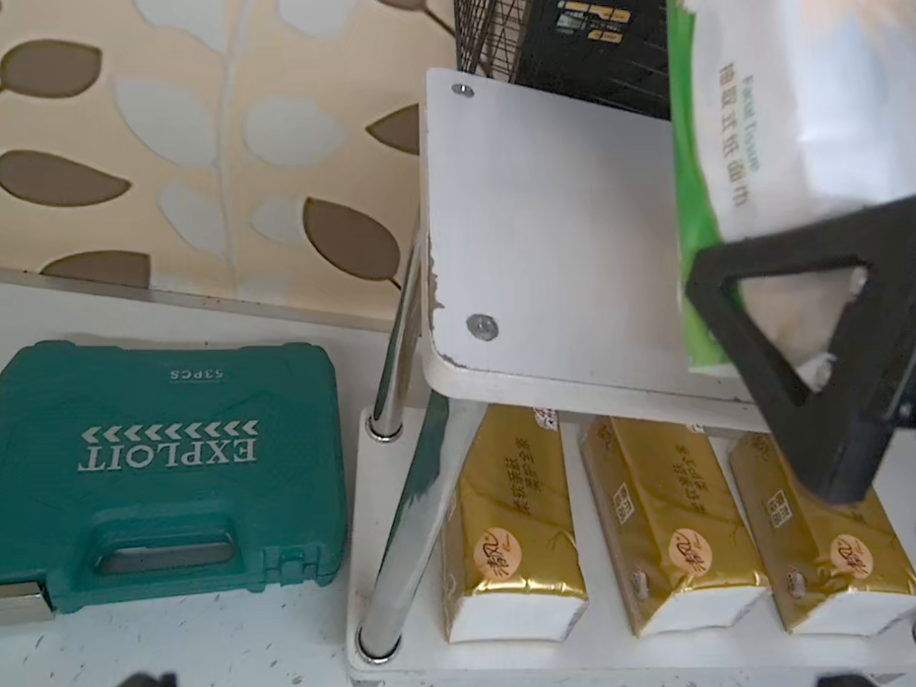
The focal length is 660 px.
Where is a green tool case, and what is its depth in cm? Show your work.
Position in the image: (157, 477)
Opposite edges: (132, 349), (151, 596)
Span in pixels = √((151 − 132)² + (596 − 349)²) = 248 px
Physical span ≈ 18.3 cm
Distance = focal length × physical span ÷ span in pixels = 660 × 18.3 ÷ 248 = 48.7 cm
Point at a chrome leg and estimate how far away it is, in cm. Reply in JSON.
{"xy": [452, 420], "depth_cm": 25.7}
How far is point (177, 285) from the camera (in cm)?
66.7
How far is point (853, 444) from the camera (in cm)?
15.1
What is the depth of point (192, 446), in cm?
49.2
